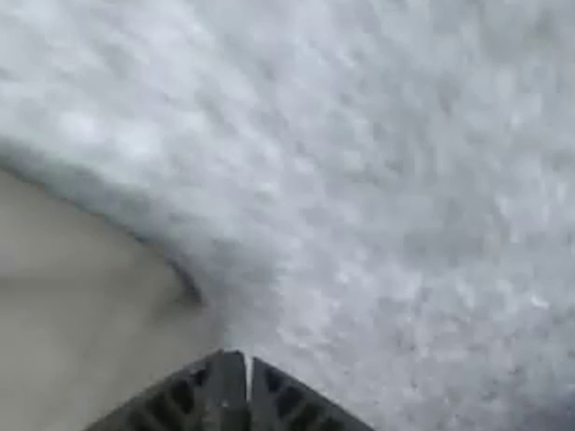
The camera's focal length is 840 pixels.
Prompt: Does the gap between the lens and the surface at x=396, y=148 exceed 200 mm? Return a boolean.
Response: False

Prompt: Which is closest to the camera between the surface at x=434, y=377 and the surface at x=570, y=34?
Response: The surface at x=570, y=34.

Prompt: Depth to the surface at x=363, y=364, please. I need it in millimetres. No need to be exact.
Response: Roughly 158 mm.

